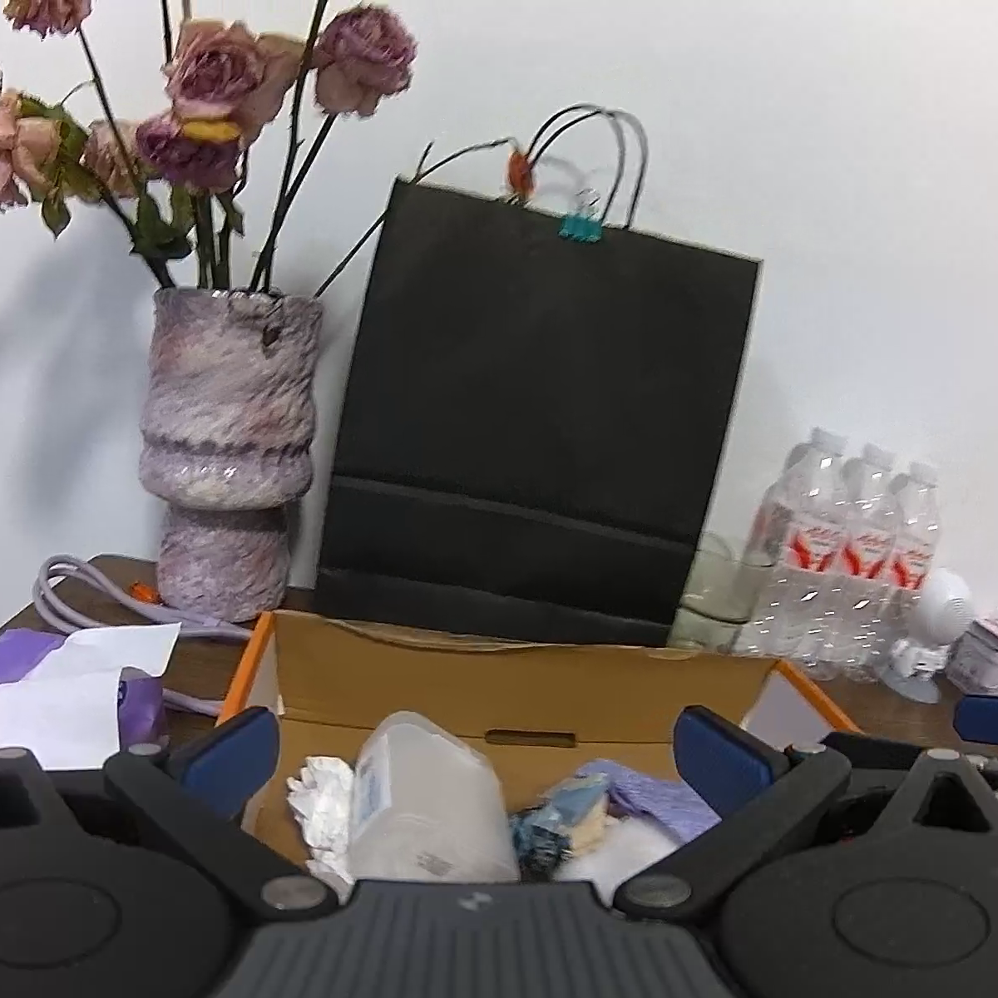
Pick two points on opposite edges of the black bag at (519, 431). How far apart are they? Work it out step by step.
Physical span ≈ 24.8 cm
Opposite edges: (346, 393), (715, 475)
Apparent span = sqrt((715 - 346)^2 + (475 - 393)^2) = 378 px
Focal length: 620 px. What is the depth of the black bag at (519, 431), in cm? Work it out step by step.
Distance from the camera = focal length * physical span / apparent span = 620 * 24.8 / 378 = 40.7 cm
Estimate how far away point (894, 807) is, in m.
0.070
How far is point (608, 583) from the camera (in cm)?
42.5
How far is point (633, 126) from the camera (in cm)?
41.1
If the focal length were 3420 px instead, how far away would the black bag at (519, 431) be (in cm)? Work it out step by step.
Distance from the camera = focal length * physical span / apparent span = 3420 * 24.8 / 378 = 224.4 cm
